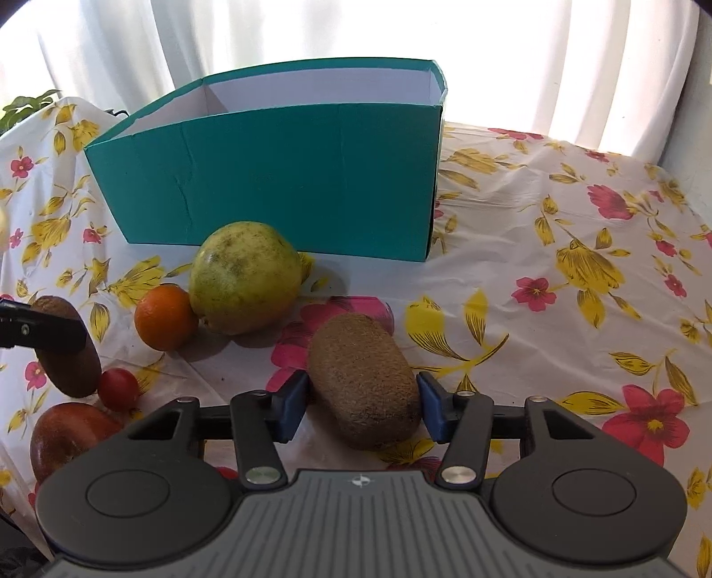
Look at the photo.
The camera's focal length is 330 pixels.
| the surface at (x=267, y=177) z distance from camera (centimetres) | 19.2 |
| the surface at (x=117, y=349) distance from viewpoint (centimetres) | 18.4 |
| the surface at (x=326, y=287) depth estimate (centimetres) | 21.4 |
